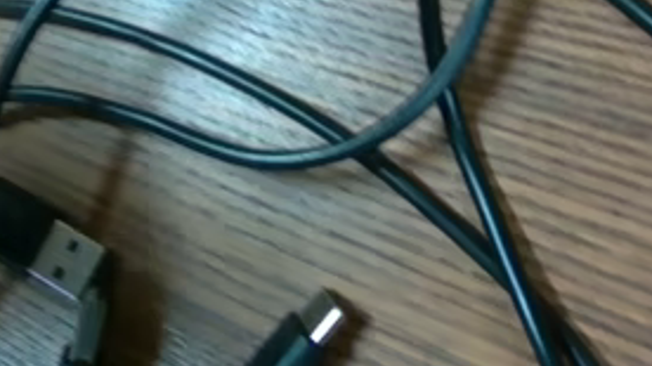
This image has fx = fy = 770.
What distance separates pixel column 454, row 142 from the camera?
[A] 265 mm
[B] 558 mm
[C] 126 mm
C
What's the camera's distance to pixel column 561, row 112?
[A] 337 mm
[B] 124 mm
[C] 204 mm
B
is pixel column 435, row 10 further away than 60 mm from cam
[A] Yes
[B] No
A
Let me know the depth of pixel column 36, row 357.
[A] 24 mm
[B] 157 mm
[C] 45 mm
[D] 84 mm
B
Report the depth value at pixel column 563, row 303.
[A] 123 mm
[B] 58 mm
A
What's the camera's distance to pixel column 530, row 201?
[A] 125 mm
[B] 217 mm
A
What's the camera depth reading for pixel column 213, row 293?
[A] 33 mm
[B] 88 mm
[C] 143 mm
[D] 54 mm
C
